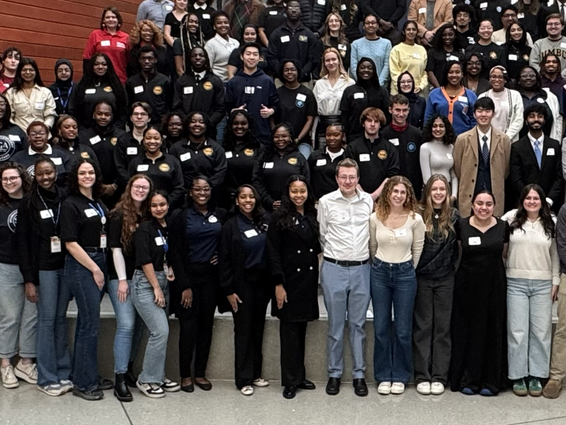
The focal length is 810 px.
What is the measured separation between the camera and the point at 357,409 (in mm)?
5736

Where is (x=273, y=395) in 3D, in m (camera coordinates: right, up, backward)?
(-0.07, -1.36, -6.05)

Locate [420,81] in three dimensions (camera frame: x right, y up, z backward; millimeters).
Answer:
(1446, 1372, -8400)

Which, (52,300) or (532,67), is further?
(532,67)

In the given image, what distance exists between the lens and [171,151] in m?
7.13

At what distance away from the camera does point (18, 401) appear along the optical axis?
5994mm

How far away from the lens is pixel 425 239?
5.97m

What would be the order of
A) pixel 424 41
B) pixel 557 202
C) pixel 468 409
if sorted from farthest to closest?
pixel 424 41 > pixel 557 202 > pixel 468 409

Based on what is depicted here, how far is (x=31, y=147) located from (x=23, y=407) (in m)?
2.19

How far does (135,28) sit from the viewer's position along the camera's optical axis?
8.72 m

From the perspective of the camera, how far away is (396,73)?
27.5ft

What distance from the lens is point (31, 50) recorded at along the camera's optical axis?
28.6 feet

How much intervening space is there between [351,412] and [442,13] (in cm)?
559

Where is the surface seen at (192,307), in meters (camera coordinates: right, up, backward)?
(-0.67, -0.70, -6.09)

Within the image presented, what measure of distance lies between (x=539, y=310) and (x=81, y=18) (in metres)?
6.24

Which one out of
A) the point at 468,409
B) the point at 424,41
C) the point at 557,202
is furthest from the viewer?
the point at 424,41

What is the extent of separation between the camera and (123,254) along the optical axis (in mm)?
5969

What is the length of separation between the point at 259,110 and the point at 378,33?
1.98 meters

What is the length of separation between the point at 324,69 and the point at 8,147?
308cm

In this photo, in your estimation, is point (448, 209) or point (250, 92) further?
point (250, 92)

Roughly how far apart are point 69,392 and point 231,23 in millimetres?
5125

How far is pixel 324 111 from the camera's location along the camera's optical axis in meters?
7.99

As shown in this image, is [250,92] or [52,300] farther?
[250,92]
